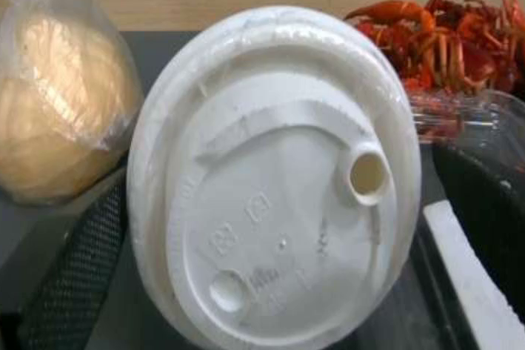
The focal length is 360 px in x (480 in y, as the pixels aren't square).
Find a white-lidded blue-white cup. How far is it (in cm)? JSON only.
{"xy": [274, 184], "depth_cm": 9.1}
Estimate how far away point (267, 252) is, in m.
0.096
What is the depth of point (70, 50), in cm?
16.2
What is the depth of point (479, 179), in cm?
9.5
